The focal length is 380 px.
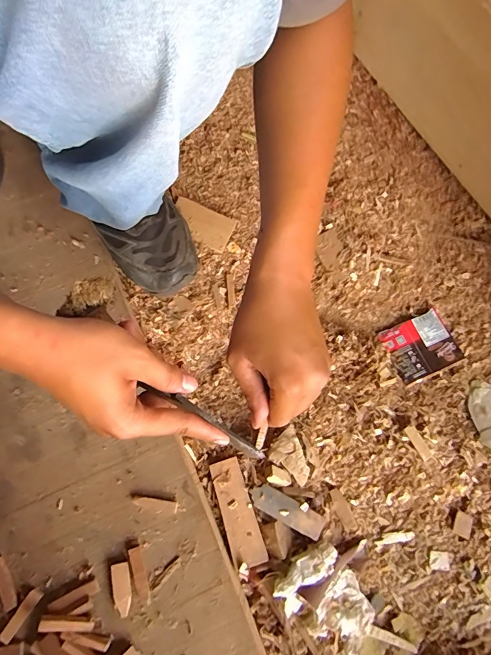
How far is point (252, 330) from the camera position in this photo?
0.969 ft

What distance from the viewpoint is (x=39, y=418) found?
0.433 metres

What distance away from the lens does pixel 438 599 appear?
0.429 meters

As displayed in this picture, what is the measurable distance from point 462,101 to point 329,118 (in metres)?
0.355

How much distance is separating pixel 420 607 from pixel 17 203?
717 millimetres

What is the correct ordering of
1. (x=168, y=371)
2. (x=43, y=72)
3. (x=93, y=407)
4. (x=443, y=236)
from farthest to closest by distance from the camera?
1. (x=443, y=236)
2. (x=168, y=371)
3. (x=93, y=407)
4. (x=43, y=72)

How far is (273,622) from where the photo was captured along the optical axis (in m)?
0.395

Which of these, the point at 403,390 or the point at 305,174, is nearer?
the point at 305,174

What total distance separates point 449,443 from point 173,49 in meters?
0.511

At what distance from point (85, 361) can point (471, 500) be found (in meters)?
0.483

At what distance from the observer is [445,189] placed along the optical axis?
1.932 ft

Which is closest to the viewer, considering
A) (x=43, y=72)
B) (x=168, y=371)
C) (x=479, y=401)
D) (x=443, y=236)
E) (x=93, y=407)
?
(x=43, y=72)

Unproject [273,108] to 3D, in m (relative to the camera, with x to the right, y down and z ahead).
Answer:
(0.023, -0.176, 0.303)

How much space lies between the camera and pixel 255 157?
0.594m

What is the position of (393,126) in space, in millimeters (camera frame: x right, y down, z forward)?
(238, -323, 606)

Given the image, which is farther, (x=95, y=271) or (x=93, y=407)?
(x=95, y=271)

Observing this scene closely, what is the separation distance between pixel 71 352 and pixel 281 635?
0.366 meters

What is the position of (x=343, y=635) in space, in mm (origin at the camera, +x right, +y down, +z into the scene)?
(104, 327, 401)

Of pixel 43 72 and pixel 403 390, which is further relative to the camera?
pixel 403 390

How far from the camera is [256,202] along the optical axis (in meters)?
0.580

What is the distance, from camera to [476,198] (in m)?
0.571

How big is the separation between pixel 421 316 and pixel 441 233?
0.140 meters

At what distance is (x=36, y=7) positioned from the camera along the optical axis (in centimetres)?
12.6
